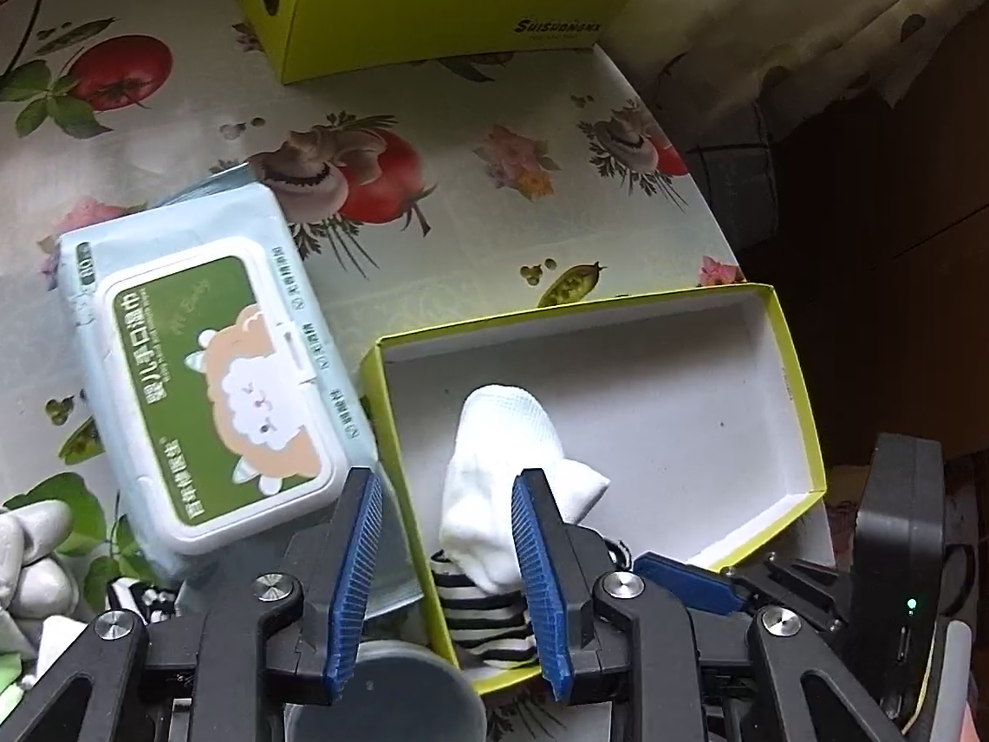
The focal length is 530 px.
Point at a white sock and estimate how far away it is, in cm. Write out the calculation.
Pixel: (504, 434)
Edges: (442, 549), (553, 426)
Span in the image = sqrt((553 - 442)**2 + (549 - 426)**2) = 166 px
Physical span ~ 6.8 cm
Distance = focal length * physical span / span in the image = 530 * 6.8 / 166 = 21.7 cm
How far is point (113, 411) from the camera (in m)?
0.145
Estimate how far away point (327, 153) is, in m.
0.272
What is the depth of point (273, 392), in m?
0.161
